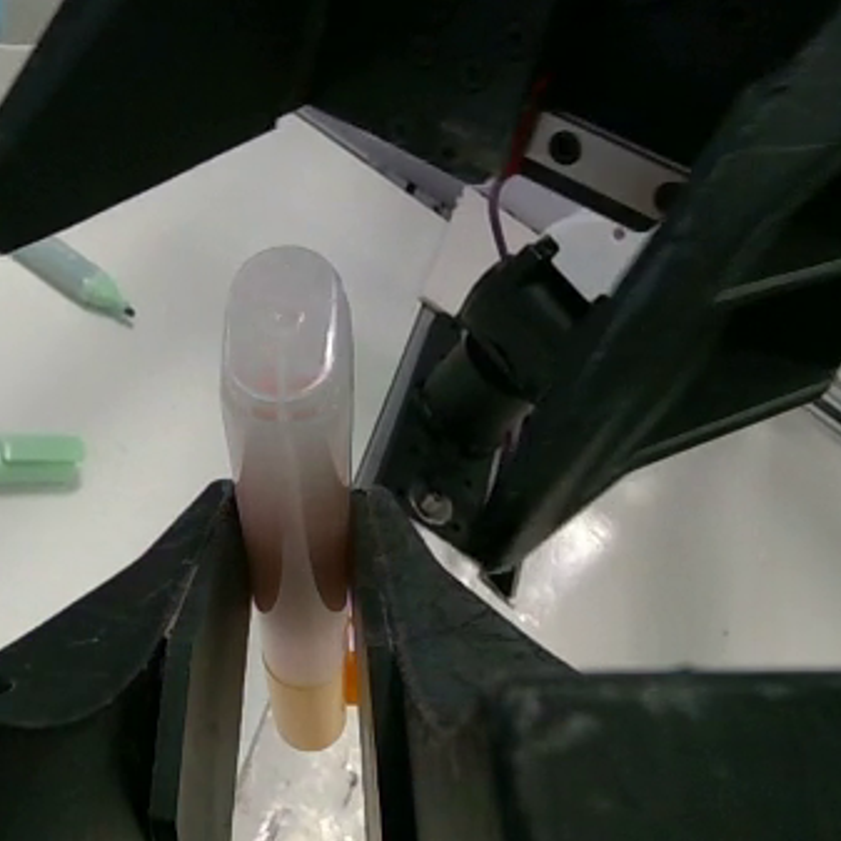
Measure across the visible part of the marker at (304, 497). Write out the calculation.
Actual size ≈ 1.4 cm
Endpoints: (238, 497), (348, 497)
Size in the image = 348 − 238 = 110 px
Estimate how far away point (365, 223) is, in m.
0.760
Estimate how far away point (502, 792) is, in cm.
3.2
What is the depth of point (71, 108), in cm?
12.4
